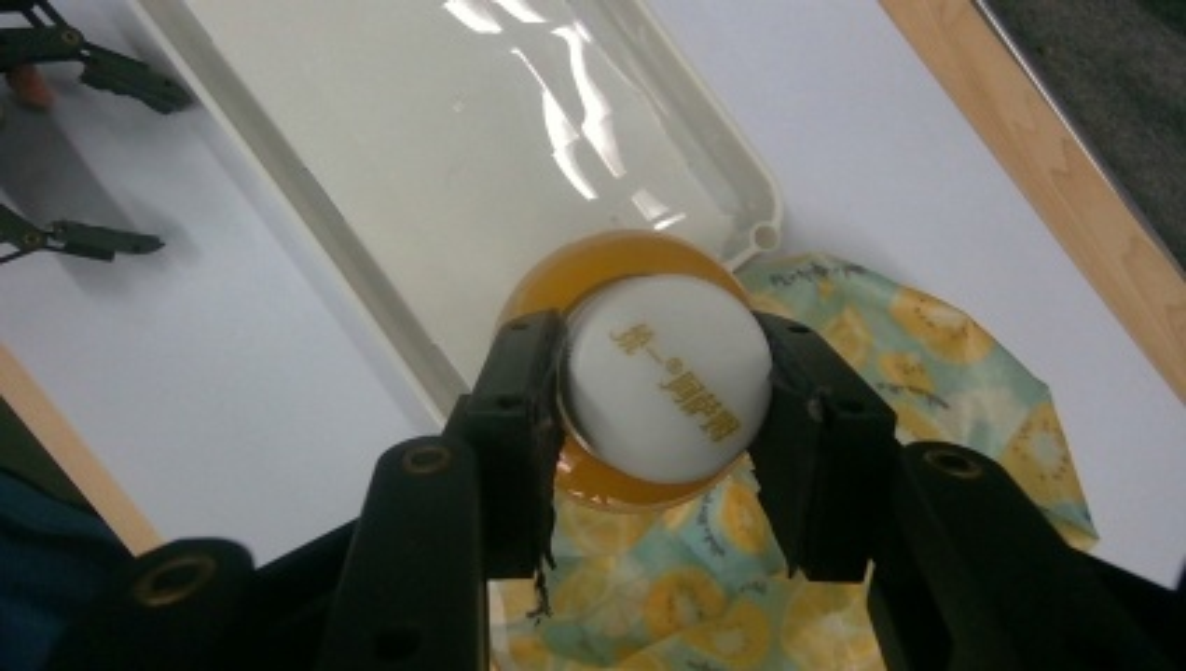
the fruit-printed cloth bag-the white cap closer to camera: white cap
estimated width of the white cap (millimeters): 32
